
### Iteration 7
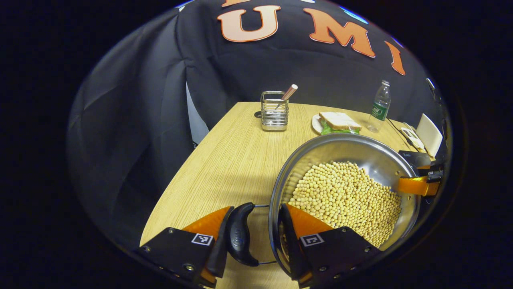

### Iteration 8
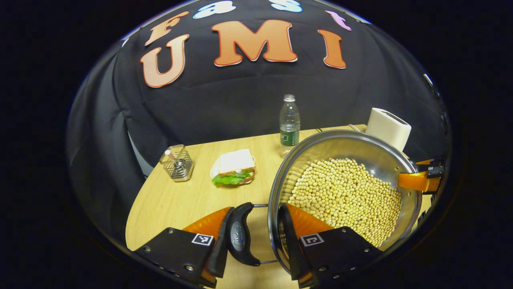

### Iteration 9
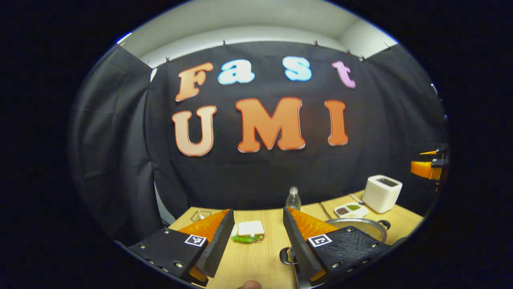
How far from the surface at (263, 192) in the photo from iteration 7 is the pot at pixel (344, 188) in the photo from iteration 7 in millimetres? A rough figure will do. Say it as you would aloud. one hundred thirty-three millimetres
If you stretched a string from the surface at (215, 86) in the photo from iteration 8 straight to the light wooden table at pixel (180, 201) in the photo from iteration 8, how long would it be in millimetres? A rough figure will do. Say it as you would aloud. four hundred ninety-three millimetres
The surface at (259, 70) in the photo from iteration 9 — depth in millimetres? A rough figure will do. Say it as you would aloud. six hundred thirty-eight millimetres
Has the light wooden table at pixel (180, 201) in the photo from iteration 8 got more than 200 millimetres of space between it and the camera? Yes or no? yes
